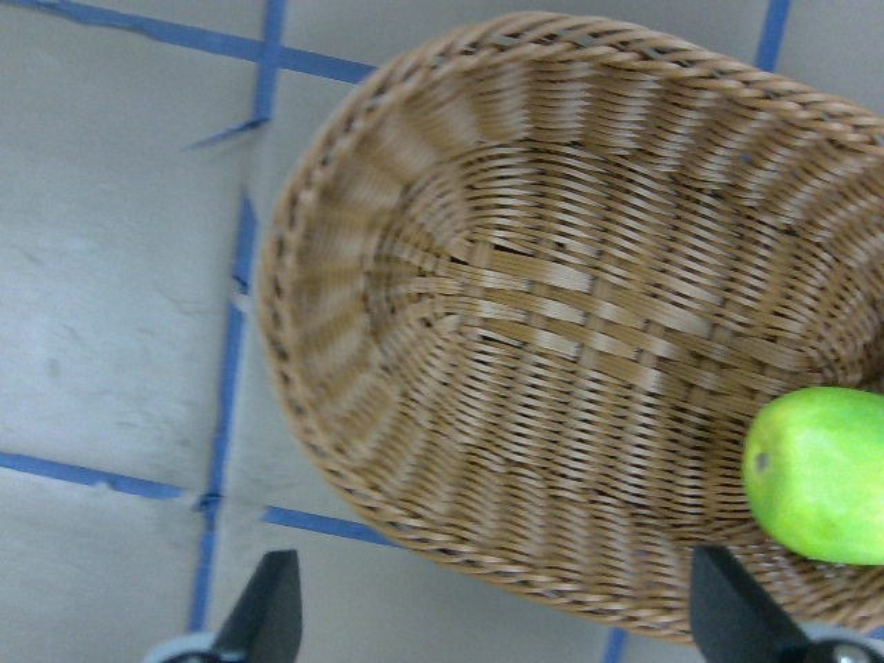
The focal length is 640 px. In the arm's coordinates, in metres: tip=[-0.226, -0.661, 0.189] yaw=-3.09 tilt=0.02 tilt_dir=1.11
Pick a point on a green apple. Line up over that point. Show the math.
Green apple: pixel (815, 442)
Spot straight below the gripper: (473, 405)
Gap right in the picture ≈ 0.153 m
Gap up in the picture ≈ -0.008 m
Picture right, in the arm's axes = (cos(yaw), sin(yaw)) = (cos(-3.09), sin(-3.09)) = (-0.999, -0.052)
Picture up, in the arm's axes = (-sin(yaw), cos(yaw)) = (0.052, -0.999)
Move = gap right × picture right + gap up × picture up = 0.153 × (-0.999, -0.052) + (-0.008) × (0.052, -0.999) = (-0.153, 0.000) m
Goal = tip + move = (-0.226, -0.661) + (-0.153, 0.000) = (-0.379, -0.661) m
Length of the move = √((-0.153)² + 0.000²) = 0.153 m
Lined up to begin with (within 0.02 m)? 0.153 ≥ 0.02, so no
